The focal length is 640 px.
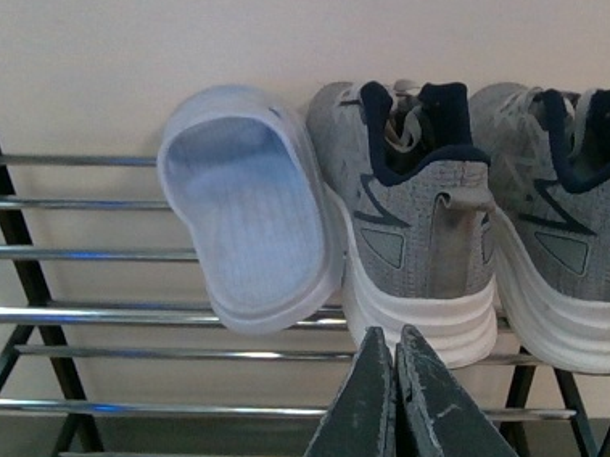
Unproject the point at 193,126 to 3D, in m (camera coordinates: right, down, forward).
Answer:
(-0.069, -0.064, 0.403)

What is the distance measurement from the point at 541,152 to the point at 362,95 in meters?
0.100

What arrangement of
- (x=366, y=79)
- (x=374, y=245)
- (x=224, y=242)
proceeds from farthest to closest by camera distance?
(x=366, y=79) > (x=224, y=242) > (x=374, y=245)

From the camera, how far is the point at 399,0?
463 mm

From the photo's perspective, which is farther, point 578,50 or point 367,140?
point 578,50

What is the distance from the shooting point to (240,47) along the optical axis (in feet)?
1.608

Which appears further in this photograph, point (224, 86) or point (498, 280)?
point (224, 86)

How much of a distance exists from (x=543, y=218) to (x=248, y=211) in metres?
0.181

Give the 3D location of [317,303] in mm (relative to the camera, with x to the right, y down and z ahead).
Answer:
(7, 39, 342)

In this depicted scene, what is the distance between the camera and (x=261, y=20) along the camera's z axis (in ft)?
1.564

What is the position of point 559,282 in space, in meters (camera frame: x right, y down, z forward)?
(0.124, 0.026, 0.306)

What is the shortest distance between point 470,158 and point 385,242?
59mm

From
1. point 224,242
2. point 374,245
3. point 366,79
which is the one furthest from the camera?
point 366,79

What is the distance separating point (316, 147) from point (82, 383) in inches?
18.24

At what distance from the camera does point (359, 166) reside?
341 millimetres

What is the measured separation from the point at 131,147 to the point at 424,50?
25.4cm

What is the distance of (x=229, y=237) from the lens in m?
0.394

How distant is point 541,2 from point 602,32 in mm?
57

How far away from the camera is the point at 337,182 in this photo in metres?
0.383

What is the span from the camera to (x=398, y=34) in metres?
0.478

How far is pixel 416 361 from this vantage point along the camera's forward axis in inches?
3.47

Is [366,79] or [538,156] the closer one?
[538,156]

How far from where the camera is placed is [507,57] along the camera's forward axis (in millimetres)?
484
